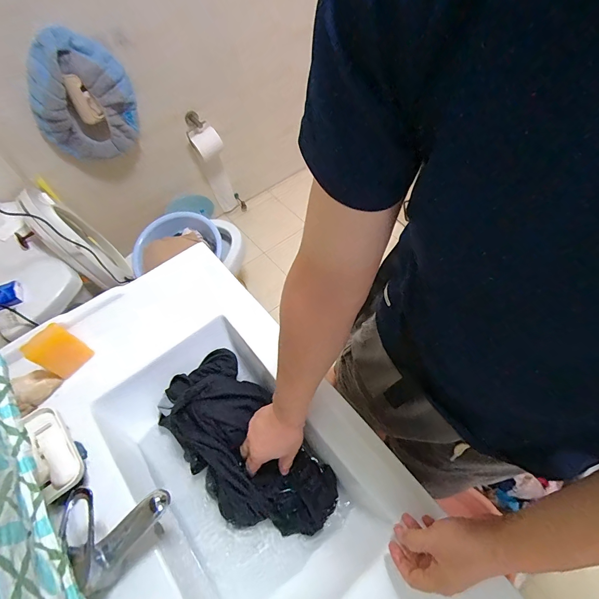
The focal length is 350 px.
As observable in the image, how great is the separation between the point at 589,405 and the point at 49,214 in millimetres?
1122

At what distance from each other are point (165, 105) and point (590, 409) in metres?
1.468

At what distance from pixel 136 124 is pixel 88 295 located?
71.6cm

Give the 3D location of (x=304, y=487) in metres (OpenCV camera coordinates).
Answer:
(0.009, 0.329, 0.603)

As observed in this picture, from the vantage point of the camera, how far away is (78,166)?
49.59 inches

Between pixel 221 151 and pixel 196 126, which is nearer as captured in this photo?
pixel 196 126

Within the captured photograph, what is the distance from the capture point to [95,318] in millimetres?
653

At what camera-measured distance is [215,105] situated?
1451 millimetres

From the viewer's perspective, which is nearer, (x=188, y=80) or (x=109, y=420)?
(x=109, y=420)

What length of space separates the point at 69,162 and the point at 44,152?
0.309 feet

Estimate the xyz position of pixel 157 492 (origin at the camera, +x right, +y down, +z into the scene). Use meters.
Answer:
(-0.189, 0.257, 0.460)

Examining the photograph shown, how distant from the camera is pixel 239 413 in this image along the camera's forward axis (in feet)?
2.020

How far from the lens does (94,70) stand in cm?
104.2

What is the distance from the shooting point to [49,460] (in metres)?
0.506

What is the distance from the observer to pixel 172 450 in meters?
0.668

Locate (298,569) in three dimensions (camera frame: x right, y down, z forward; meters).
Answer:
(-0.001, 0.430, 0.551)

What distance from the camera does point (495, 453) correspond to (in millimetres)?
439

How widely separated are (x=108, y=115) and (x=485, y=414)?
135.2cm

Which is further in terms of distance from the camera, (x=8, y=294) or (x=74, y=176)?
(x=74, y=176)

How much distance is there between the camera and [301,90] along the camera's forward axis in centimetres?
174.7

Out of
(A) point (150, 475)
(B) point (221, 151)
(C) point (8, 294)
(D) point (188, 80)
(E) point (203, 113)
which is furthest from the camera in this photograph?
(B) point (221, 151)

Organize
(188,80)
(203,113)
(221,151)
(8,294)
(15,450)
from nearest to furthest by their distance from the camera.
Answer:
(15,450)
(8,294)
(188,80)
(203,113)
(221,151)

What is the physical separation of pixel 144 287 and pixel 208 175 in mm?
1177
